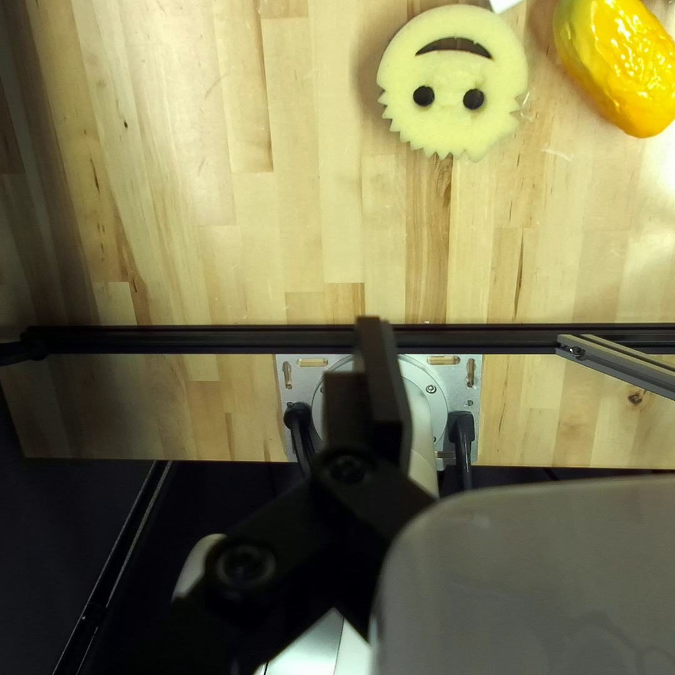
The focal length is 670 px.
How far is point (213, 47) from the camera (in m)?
0.498
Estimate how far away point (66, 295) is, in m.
0.615
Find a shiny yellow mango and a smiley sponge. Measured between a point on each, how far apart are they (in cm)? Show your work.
Shiny yellow mango: at (619, 52), depth: about 42.8 cm
Smiley sponge: at (452, 62), depth: about 45.3 cm
Difference in the image plane: about 10.2 cm
Depth difference = 45.3 - 42.8 = 2.5 cm
Distance = sqrt(difference in the image plane^2 + depth difference^2) = sqrt(10.2^2 + 2.5^2) = 10.5 cm
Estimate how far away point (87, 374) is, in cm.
65.4
